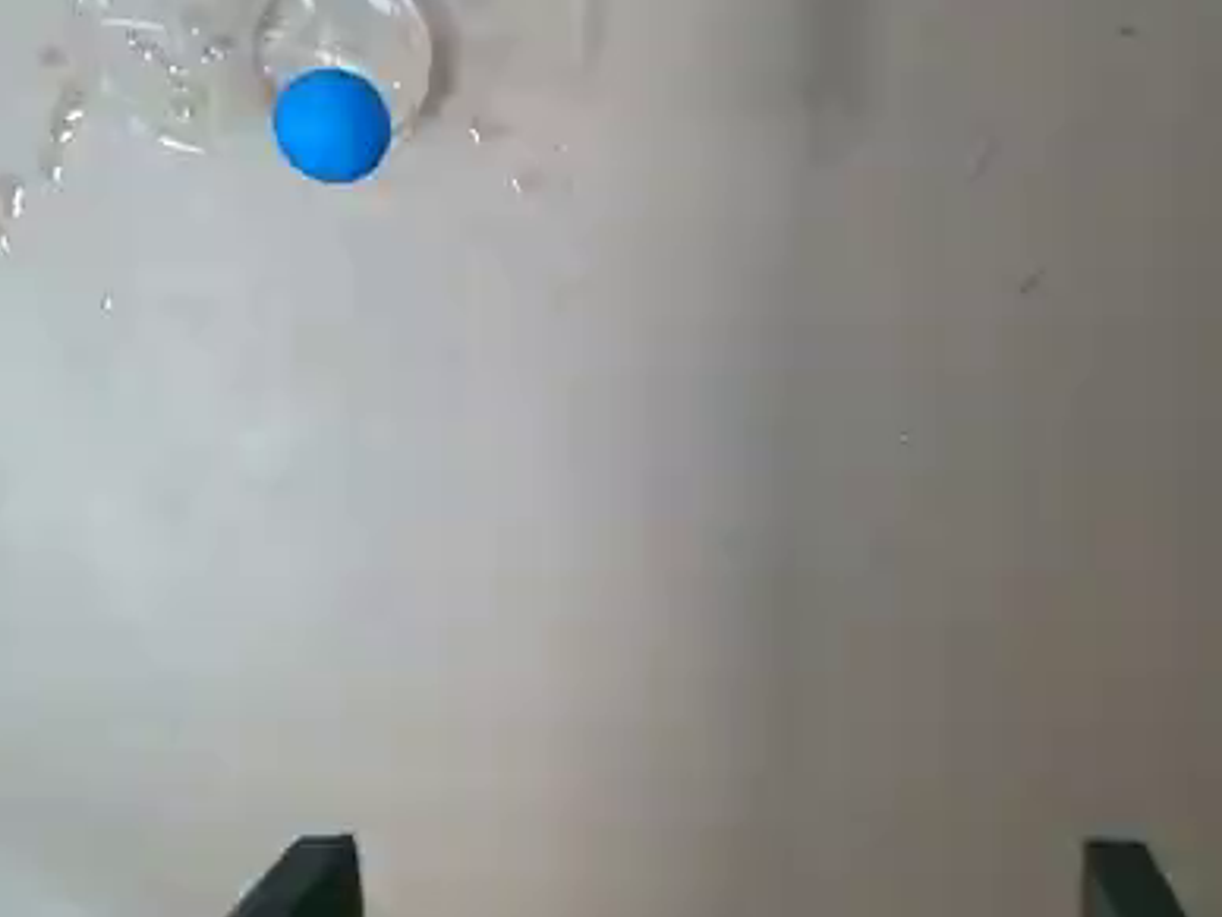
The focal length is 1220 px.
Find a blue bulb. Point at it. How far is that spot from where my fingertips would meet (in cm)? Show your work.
Where the fingertips would meet: at (730, 852), depth ≈ 15.6 cm
Blue bulb: at (335, 127), depth ≈ 36.1 cm
Ahead = object depth - fingertip depth = 36.1 - 15.6 = 20.5 cm
Right of the fingertips ≈ -12.9 cm
Down from the fingertips ≈ -14.3 cm
Total distance = sqrt(ahead^2 + right^2 + down^2) = sqrt(20.5^2 + (-12.9)^2 + (-14.3)^2) = 28.1 cm
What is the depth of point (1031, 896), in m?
0.607
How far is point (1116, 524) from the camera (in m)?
0.568
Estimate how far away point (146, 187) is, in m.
0.580
